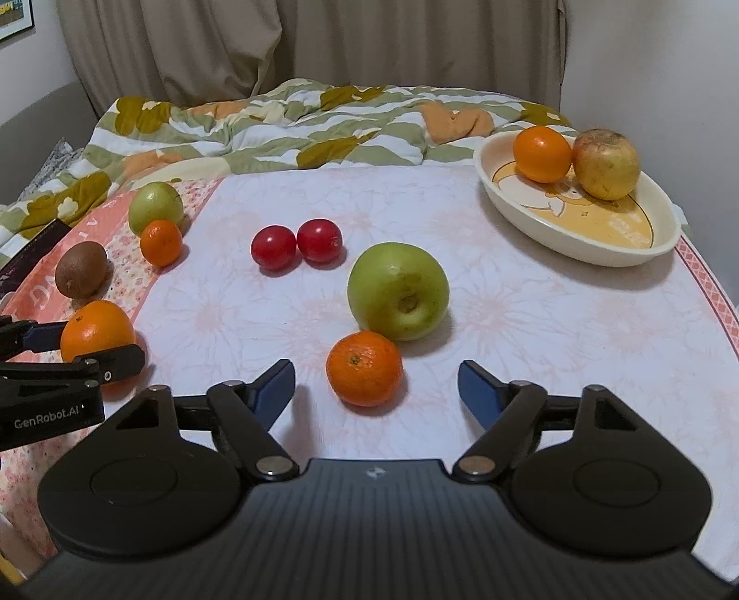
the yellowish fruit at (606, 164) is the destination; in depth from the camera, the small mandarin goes farther
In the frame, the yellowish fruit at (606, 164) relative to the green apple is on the right.
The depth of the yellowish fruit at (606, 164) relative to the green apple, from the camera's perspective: farther.
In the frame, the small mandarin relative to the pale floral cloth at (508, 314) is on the left.
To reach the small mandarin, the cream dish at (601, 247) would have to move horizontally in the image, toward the left.
